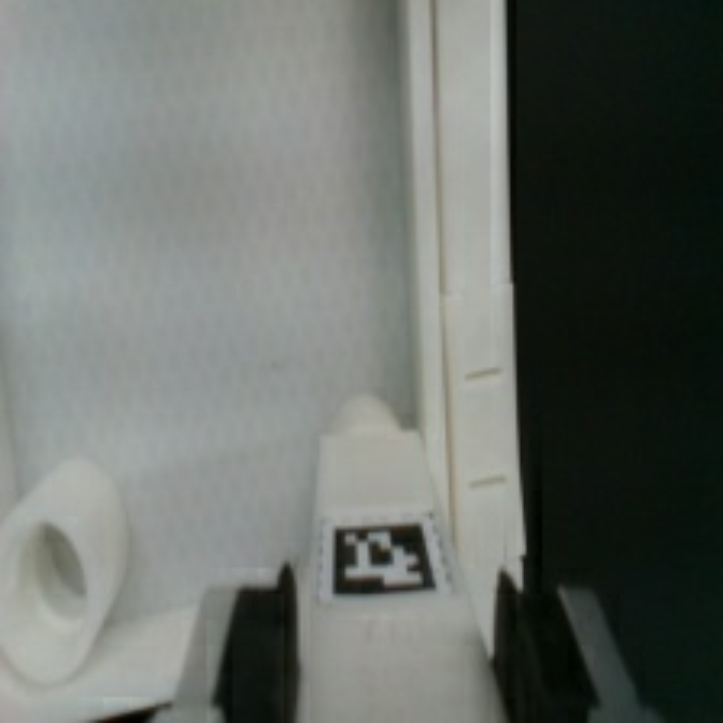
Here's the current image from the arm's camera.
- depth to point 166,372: 7 inches
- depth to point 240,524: 7 inches
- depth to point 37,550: 7 inches
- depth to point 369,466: 5 inches
